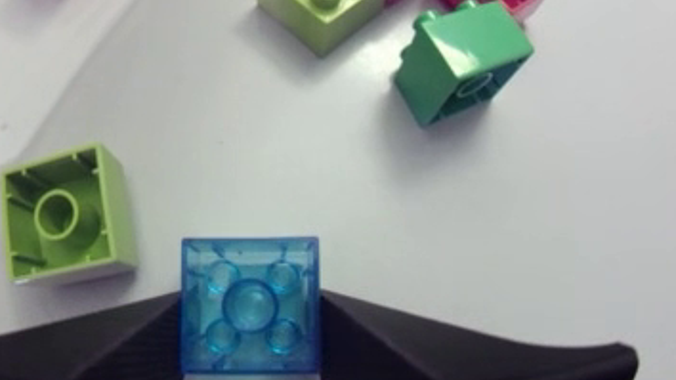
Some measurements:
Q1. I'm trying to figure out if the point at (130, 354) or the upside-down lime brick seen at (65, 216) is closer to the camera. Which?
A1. point at (130, 354)

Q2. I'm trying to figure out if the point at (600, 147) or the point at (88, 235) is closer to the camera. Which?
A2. point at (88, 235)

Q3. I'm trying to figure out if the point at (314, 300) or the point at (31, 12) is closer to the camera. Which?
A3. point at (314, 300)

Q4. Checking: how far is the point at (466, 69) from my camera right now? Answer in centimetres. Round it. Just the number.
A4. 11

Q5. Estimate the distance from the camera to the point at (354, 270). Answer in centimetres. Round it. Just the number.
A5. 12

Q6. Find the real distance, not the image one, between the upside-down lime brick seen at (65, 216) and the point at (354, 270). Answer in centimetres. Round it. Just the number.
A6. 8

